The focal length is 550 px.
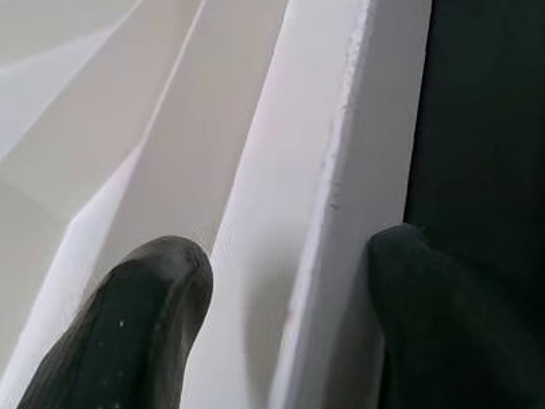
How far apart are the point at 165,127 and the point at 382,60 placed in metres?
0.060

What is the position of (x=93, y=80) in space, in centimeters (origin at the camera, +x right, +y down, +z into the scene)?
(-6.4, -4.4, 19.0)

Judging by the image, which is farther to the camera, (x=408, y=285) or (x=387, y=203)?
(x=387, y=203)

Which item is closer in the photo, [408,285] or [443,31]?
[408,285]

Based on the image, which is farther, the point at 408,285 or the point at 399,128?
the point at 399,128

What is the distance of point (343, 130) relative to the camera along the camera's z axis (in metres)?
0.103

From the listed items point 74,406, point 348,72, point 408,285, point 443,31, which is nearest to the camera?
point 74,406

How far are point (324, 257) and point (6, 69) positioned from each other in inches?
11.49

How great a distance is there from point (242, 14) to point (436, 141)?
0.272 ft

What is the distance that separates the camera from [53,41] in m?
0.284

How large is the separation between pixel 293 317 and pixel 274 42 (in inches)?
5.23

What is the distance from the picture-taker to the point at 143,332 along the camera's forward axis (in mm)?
65

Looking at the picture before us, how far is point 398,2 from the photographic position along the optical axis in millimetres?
142

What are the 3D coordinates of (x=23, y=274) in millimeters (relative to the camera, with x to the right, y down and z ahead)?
(-83, 23, 176)

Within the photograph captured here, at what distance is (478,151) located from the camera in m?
0.126

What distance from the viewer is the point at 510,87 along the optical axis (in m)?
0.133

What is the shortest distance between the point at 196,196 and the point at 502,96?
0.082 m

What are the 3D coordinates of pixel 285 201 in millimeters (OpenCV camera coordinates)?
(3, -1, 153)

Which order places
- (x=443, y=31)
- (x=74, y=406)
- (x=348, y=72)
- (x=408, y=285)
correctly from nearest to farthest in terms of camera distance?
(x=74, y=406) → (x=408, y=285) → (x=348, y=72) → (x=443, y=31)

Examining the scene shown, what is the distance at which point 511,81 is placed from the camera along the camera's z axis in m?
0.134

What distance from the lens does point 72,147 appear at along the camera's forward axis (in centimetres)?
18.8

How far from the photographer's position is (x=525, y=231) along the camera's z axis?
0.110 meters

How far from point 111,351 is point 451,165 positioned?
0.091 meters
